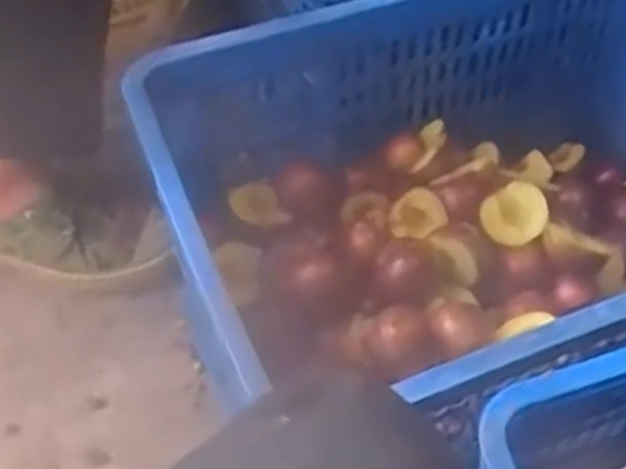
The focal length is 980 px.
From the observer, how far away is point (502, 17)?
2.991 ft

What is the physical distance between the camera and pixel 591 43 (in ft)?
3.212

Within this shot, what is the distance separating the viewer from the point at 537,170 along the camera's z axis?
3.408ft

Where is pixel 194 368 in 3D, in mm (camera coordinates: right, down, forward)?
(-114, 133, 972)

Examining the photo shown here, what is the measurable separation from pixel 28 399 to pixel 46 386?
0.020 meters

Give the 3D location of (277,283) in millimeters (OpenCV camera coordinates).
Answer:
(-29, 42, 843)

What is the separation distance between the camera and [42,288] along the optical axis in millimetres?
1054

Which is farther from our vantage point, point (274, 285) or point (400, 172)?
point (400, 172)

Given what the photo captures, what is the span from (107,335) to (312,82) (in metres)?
0.338

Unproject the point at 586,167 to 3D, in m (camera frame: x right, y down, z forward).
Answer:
(0.310, -0.077, 1.082)

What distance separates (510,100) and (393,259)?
0.280 m

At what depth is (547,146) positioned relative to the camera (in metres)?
1.067

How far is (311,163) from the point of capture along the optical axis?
0.958 m

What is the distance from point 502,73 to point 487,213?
7.69 inches

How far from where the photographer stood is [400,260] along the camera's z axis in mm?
822

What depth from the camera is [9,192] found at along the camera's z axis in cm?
100.8

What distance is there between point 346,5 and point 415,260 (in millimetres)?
229

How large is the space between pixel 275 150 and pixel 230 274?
0.146 meters

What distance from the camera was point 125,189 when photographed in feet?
3.378
